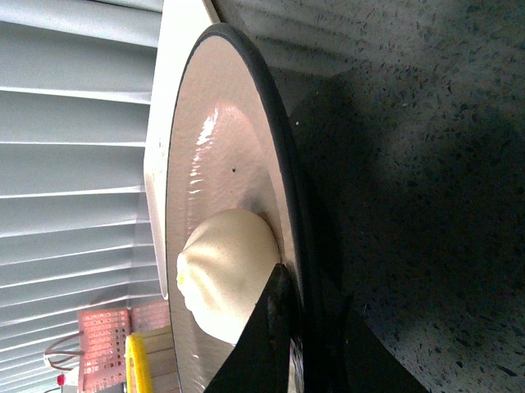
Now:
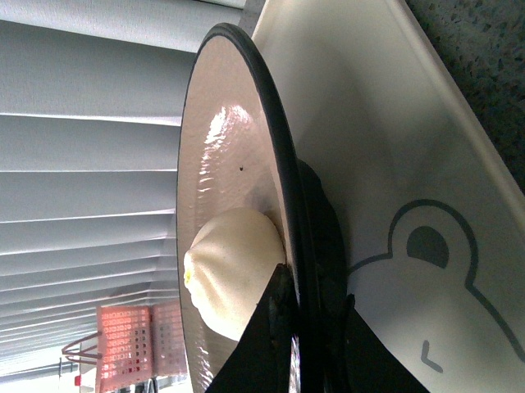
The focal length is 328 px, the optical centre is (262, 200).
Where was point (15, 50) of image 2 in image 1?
[22, 43]
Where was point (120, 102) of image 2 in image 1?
[92, 78]
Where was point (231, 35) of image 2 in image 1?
on the gripper
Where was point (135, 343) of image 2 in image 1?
[116, 340]
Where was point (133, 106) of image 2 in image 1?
[100, 80]
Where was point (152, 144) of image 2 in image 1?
[117, 119]
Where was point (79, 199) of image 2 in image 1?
[62, 175]
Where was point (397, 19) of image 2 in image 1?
out of view
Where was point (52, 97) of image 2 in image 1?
[45, 73]
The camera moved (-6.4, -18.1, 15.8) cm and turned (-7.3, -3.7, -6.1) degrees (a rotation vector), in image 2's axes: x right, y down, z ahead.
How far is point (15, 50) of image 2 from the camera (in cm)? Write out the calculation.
Same point in image 1: (22, 43)
Lens distortion: small
Corrected for the turn = (22, 43) rotated by (7.3, 3.7, 6.1) degrees = (57, -29)
Disparity in y = -29 - 50 = -79 px
Pixels from centre = -29 - 200 = -229 px
Depth = (focal length × move down - pixels from centre × move ahead) / disparity = (328 × (-18.1) - (-229) × 15.8) / (-79) = (-5936.8 - (-3618.2)) / (-79) = -2318.6 / (-79) = 29.3 cm
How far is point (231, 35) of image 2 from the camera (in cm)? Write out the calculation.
Same point in image 1: it moves with the camera, so can't triangulate
Estimated depth ≈ 10.5 cm
